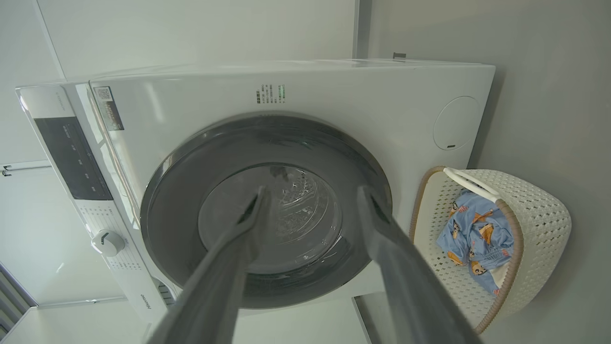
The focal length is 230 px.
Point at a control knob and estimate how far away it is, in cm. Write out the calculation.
Location: (109, 242)
Edges: (96, 234), (119, 251)
Apparent size = sqrt((119 - 96)**2 + (251 - 234)**2) = 29 px
True size ~ 5.3 cm
Depth = focal length * true size / apparent size = 230 * 5.3 / 29 = 42.0 cm
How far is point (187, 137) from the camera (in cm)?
37.0
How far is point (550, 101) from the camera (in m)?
0.36
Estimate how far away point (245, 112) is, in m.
0.37
